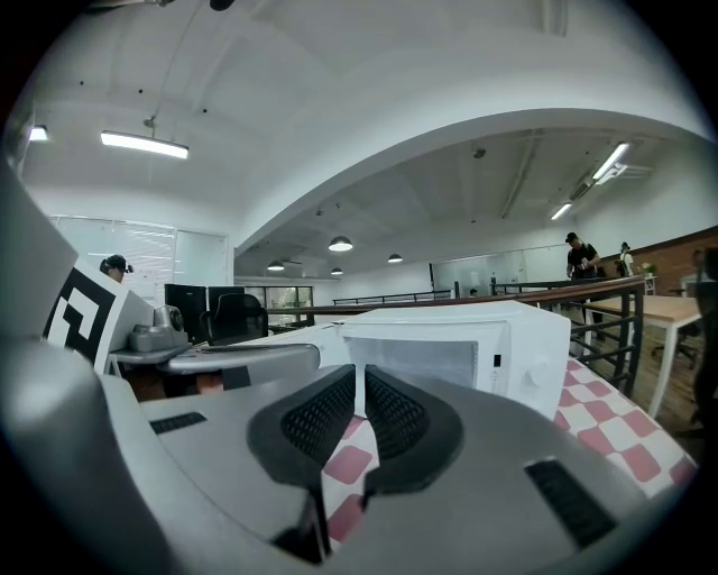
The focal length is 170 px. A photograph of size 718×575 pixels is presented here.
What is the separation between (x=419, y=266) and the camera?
493.6 cm

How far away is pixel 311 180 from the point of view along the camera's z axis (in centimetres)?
154.4

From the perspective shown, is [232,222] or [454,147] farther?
[232,222]

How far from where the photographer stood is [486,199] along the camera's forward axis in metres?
3.184

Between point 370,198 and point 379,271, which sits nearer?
point 370,198

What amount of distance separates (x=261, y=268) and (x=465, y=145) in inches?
225.26

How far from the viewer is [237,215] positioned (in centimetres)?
271.7

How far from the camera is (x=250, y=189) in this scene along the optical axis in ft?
8.326

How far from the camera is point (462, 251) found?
4.343 metres

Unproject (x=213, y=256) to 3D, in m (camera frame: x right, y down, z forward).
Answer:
(-2.553, -0.469, 2.409)

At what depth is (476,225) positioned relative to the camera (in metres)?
4.102

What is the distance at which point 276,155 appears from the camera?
2029mm

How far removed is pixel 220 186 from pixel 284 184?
1905 mm

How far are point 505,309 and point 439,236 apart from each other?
4990 millimetres

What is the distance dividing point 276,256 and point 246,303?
177.82 inches

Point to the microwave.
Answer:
[471, 347]

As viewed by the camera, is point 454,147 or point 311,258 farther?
point 311,258

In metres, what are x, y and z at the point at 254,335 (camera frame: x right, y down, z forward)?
(-0.802, 0.391, 1.136)
